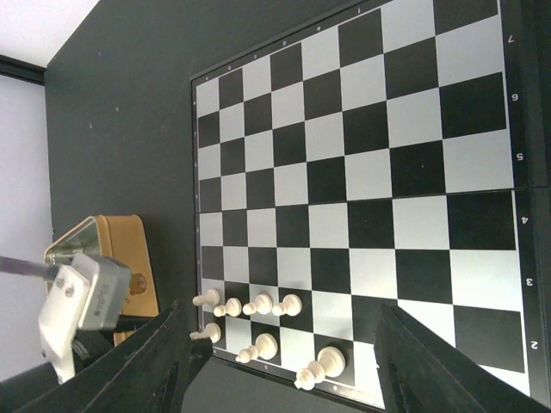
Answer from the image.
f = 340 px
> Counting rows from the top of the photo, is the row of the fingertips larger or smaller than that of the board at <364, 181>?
Larger.
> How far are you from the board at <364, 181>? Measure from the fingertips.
About 15.2 cm.
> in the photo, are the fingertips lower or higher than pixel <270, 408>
Higher.
